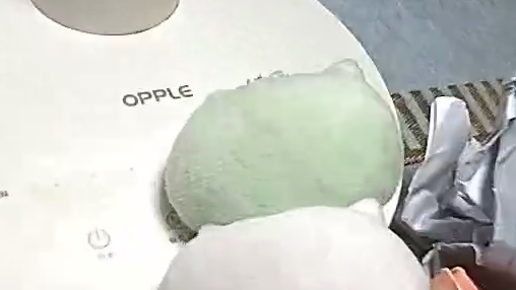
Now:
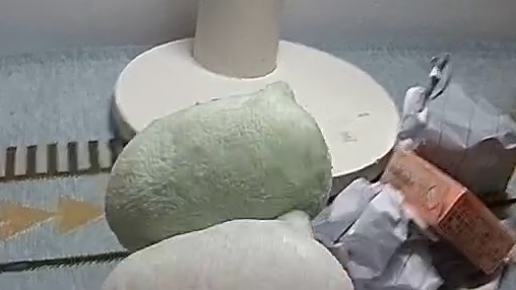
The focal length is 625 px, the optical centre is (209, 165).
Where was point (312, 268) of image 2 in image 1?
moved
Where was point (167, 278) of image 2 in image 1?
moved
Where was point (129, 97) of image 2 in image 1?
out of view
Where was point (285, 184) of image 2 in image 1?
moved
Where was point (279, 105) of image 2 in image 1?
moved
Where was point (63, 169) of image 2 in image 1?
out of view
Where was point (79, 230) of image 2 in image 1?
out of view
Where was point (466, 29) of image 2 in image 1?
out of view
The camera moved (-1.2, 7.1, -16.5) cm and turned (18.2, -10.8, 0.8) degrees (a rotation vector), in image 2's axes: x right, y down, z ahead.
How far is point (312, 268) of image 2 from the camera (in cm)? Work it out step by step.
Same point in image 1: it moved, so can't triangulate
Depth: about 11.3 cm
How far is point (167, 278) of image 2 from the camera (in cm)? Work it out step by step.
Same point in image 1: it moved, so can't triangulate
Depth: about 11.0 cm
